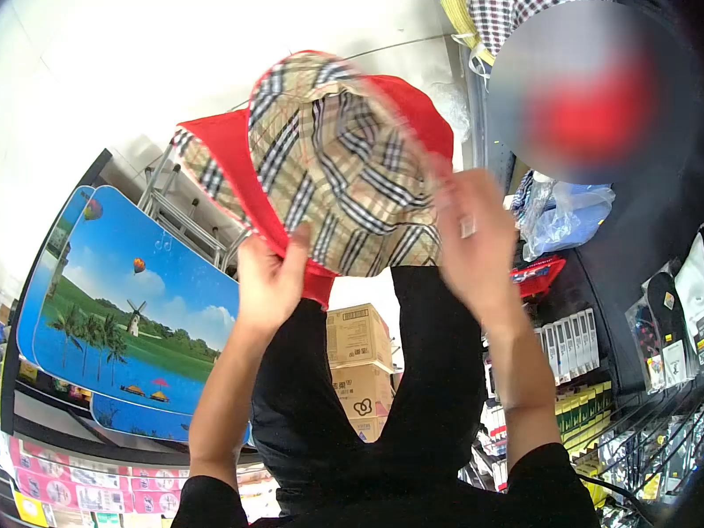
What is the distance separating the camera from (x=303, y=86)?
19.0 cm

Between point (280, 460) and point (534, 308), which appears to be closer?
point (280, 460)

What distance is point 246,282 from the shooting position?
0.242m

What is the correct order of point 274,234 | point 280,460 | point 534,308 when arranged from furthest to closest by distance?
point 534,308 → point 280,460 → point 274,234

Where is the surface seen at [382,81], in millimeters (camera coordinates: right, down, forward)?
(32, -172, 214)

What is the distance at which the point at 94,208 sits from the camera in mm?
353

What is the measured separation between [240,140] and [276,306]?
0.148 metres

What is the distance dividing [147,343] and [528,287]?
51.53 inches

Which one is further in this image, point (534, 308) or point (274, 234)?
point (534, 308)

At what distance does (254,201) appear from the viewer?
0.205 meters

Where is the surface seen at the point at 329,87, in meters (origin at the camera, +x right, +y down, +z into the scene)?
(-0.017, -0.153, 0.199)

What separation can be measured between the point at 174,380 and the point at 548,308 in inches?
55.41

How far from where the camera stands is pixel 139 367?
38.7 centimetres

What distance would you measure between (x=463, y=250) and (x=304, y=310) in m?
0.294

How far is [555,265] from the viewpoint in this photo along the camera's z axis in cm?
87.1

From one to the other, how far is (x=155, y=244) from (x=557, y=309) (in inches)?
59.08

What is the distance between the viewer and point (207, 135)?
0.171 meters

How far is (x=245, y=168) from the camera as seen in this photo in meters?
0.191

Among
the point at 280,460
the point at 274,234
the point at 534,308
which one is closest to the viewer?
the point at 274,234

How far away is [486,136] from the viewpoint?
19.54 inches

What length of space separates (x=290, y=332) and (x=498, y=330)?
31.3 cm

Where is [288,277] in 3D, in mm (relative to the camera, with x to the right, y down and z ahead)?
(-57, 12, 238)
